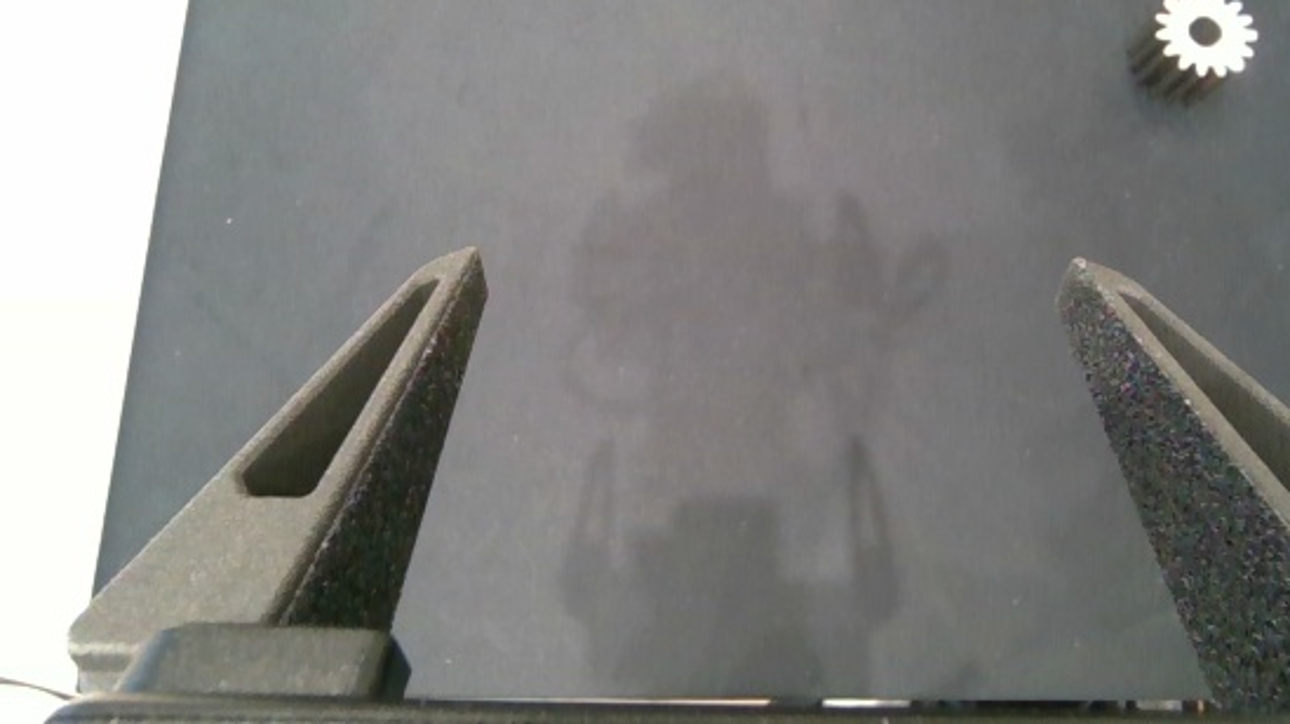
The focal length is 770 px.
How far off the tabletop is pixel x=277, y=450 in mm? It's 238 millimeters up.
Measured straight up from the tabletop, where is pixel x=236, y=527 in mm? Its height is 246 millimeters.
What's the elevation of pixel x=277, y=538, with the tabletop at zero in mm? Its height is 247 millimeters.
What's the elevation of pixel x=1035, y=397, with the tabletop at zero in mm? Its height is 0 millimeters.
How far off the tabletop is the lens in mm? The camera is at 320 millimeters.
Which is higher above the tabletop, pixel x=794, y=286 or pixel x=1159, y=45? Pixel x=1159, y=45 is higher.
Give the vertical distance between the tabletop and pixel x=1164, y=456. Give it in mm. Its height is 223 millimeters.
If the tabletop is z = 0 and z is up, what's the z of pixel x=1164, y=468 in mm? It's 222 millimeters up.
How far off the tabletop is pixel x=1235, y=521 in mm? Its height is 235 millimeters.
